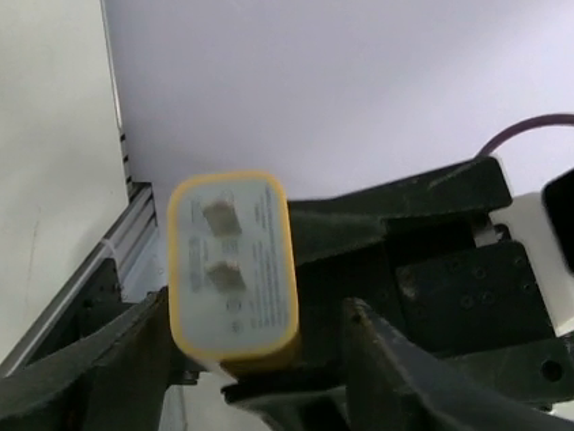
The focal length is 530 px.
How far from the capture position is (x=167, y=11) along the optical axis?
0.671 m

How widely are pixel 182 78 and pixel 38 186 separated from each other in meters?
0.304

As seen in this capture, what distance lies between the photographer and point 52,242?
0.481m

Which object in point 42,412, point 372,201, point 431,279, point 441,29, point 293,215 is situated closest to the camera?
point 42,412

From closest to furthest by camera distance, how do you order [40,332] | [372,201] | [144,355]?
[144,355]
[372,201]
[40,332]

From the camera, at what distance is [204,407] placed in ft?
3.051

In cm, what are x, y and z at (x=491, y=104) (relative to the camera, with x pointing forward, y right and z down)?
(70.1, 26.6, -14.4)

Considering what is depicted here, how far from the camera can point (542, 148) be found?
2.377ft

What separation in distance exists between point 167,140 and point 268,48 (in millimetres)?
188

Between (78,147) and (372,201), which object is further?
(78,147)

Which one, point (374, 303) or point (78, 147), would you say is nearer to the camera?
point (374, 303)

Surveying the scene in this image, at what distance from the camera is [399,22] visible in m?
0.665

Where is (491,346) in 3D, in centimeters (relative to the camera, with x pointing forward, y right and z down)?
(19.5, 7.6, 4.8)

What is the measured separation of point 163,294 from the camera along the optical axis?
0.469 feet

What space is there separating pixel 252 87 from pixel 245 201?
24.02 inches

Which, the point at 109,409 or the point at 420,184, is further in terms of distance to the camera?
the point at 420,184

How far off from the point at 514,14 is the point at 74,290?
23.35 inches

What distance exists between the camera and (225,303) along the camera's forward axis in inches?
4.45

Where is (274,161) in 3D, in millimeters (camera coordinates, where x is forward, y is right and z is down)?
(748, -18, -75)

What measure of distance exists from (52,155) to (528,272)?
0.421 metres

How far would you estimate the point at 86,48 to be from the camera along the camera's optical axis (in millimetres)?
554

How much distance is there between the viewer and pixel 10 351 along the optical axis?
0.409m

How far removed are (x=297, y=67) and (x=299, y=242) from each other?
55.5 cm
